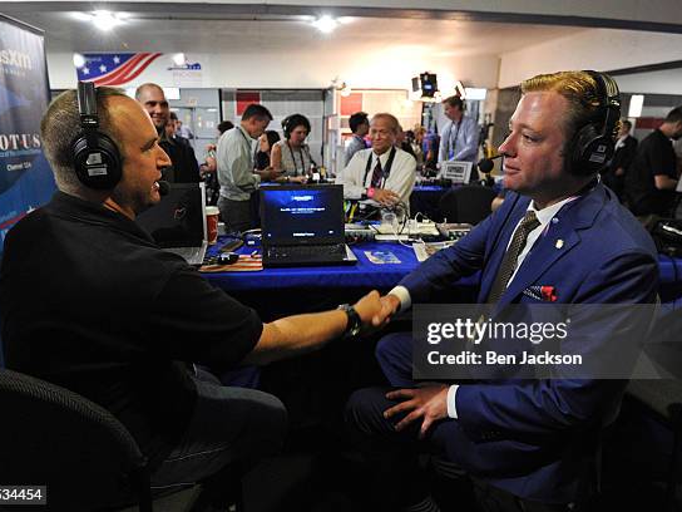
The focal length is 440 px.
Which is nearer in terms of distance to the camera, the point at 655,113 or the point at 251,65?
the point at 251,65

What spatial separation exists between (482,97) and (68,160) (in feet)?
33.0

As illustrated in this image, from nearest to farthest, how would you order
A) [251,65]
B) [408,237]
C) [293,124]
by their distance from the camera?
[408,237], [293,124], [251,65]

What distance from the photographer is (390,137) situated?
384cm

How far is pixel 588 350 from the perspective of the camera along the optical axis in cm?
110

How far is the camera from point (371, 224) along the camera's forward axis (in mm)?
2950

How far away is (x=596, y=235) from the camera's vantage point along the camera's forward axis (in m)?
1.20

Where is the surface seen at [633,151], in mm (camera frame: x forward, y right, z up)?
(6865, 4561, 1631)

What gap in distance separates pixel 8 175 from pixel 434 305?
2456 mm

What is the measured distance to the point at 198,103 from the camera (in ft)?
30.6

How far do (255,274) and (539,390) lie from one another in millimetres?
1280

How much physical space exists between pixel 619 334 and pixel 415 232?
1.59 m

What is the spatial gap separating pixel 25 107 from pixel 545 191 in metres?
2.96

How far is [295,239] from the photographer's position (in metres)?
2.23

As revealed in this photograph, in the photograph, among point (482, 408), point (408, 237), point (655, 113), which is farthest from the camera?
point (655, 113)

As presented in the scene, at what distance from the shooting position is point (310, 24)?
6417 millimetres

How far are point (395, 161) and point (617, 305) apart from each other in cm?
299

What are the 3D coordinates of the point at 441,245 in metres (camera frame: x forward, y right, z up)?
(2.43, 0.56, 0.06)

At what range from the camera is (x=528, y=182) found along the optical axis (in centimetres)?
137

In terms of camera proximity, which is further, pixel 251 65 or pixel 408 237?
pixel 251 65

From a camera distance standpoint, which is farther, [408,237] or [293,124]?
[293,124]

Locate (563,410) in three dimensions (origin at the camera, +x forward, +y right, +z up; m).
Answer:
(1.12, 0.57, -0.39)

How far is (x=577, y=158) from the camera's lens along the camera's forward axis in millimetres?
1272
